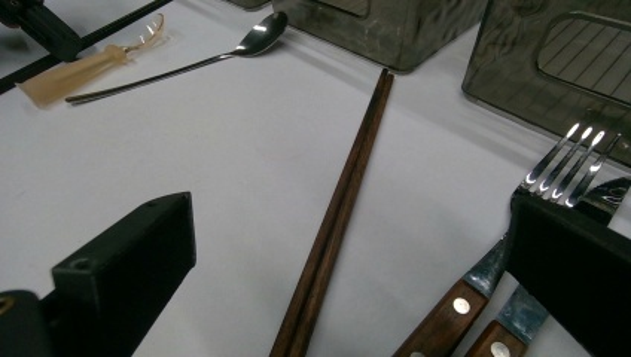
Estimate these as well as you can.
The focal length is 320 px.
<question>I want to know how far point (124,61) is from the camera. Answer in meters.</question>
<answer>0.278</answer>
<question>I want to know how far point (387,240) is from the camera. Answer in meters.</question>
<answer>0.150</answer>
<question>I want to know how far point (241,113) is from the camera. Answer in meters.</question>
<answer>0.220</answer>
<question>I want to know how far point (524,42) is from the camera. Answer in meters.</question>
<answer>0.162</answer>
<question>I want to know how far point (246,332) is from the camera. Answer in meters.</question>
<answer>0.131</answer>
<question>I want to know how far point (500,305) is from the camera. Answer in meters.</question>
<answer>0.127</answer>
<question>Need depth of point (576,104) from the camera. Answer in meters.</question>
<answer>0.161</answer>
<question>Please compute the straight-line distance between point (246,332) and point (524,42). Answer in meters.</question>
<answer>0.191</answer>
